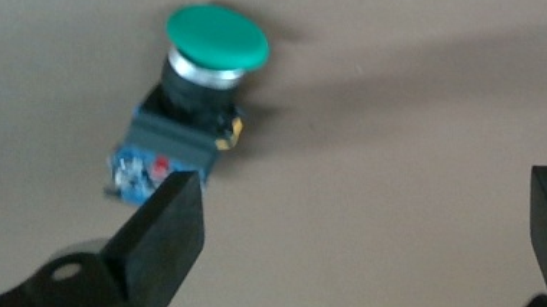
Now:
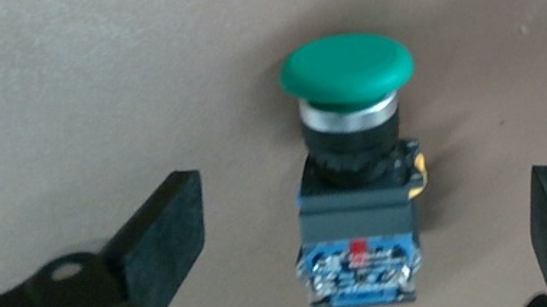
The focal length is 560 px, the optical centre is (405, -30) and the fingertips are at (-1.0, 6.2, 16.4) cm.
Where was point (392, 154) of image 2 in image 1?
[219, 111]
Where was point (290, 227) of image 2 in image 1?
[118, 126]
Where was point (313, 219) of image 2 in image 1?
[139, 130]
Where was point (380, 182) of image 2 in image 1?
[201, 126]
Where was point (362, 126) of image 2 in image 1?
[208, 84]
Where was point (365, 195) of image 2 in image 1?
[185, 129]
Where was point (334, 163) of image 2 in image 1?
[174, 97]
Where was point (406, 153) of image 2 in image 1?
[230, 115]
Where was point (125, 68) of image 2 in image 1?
out of view
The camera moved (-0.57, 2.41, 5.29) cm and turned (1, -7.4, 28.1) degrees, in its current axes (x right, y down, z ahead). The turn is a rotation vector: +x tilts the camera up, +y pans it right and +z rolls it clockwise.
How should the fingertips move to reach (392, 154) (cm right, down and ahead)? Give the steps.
Same point in image 1: (219, 111)
Lens distortion: small
Without the rotation = (219, 111) rotated by (-1, 7.4, -28.1) degrees = (381, 170)
Disparity in y = 170 - 154 = 16 px
Pixels from centre = 170 - (-30) = 200 px
Depth = (focal length · move down - pixels from centre · move ahead) / disparity = (560 · 2.41 - 200 · 5.29) / 16 = (1349.6 - 1058) / 16 = 291.6 / 16 = 18.2 cm
Right of the camera = (x - centre x) · depth / focal length = (392 - 405) · 18.2 / 560 = -0.4 cm
Down from the camera = (y - centre y) · depth / focal length = (154 - (-30)) · 18.2 / 560 = 6.0 cm
From the fingertips = (right, down, depth) - fingertips = (-0.4, 6.0, 18.2) - (-1.0, 6.2, 16.4) = (0.6, -0.2, 1.8) cm
Between the fingers? no
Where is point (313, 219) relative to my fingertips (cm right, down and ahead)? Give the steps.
Same point in image 1: (139, 130)
Lens distortion: small
Without the rotation = (139, 130) rotated by (-1, 7.4, -28.1) degrees = (322, 220)
Disparity in x = 322 - 313 = 9 px, too small to triangulate
Depth by eye ≈ 16.4 cm
Right of the camera = (x - centre x) · depth / focal length = (313 - 405) · 16.4 / 560 = -2.7 cm
Down from the camera = (y - centre y) · depth / focal length = (219 - (-30)) · 16.4 / 560 = 7.3 cm
From the fingertips = (right, down, depth) - fingertips = (-2.7, 7.3, 16.4) - (-1.0, 6.2, 16.4) = (-1.7, 1.1, 0.0) cm
Between the fingers? maybe
